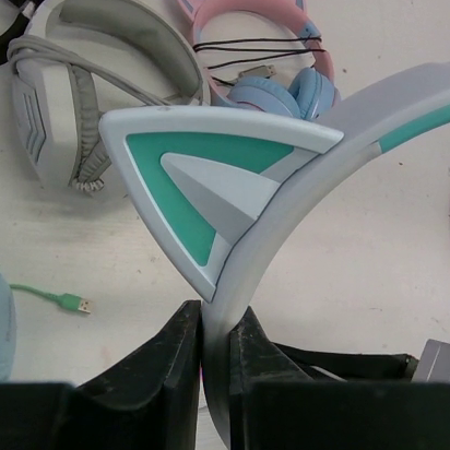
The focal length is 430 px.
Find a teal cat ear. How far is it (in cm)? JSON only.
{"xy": [202, 170], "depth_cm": 10.3}
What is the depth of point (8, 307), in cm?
34.0
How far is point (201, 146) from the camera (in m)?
0.102
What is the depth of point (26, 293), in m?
0.394
